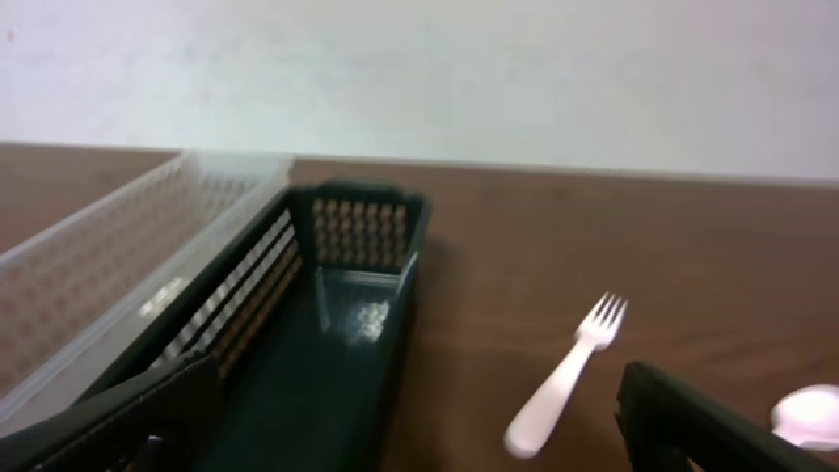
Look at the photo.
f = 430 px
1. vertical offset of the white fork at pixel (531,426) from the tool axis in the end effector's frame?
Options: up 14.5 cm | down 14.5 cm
down 14.5 cm
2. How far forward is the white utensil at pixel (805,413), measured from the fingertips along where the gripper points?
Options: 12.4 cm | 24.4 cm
12.4 cm
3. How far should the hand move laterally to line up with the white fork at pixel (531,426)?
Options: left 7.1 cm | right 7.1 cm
right 7.1 cm
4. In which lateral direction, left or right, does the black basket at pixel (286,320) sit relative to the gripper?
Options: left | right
left
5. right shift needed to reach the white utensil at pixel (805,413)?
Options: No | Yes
Yes
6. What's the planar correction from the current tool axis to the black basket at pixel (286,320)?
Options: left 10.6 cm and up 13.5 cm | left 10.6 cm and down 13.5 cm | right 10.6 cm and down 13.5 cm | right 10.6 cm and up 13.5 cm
left 10.6 cm and down 13.5 cm
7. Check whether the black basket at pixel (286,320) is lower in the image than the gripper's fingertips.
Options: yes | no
no
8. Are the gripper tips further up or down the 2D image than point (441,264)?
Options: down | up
down
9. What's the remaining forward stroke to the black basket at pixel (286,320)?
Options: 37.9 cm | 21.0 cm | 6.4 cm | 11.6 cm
21.0 cm
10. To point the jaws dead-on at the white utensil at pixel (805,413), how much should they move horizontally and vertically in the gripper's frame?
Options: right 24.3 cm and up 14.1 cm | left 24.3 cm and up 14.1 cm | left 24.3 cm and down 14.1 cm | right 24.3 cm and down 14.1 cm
right 24.3 cm and down 14.1 cm
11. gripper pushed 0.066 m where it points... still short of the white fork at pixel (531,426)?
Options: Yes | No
Yes
